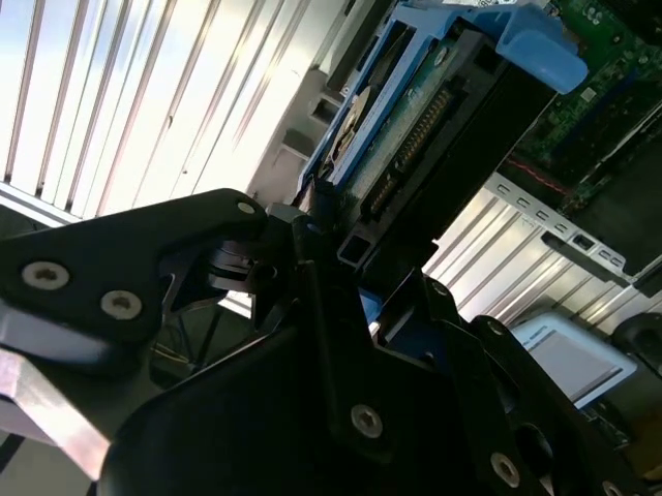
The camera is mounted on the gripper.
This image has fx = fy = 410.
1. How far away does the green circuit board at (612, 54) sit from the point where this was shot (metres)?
0.417
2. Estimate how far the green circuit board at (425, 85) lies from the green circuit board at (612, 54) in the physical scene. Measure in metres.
0.422
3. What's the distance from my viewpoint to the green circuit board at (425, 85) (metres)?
0.122
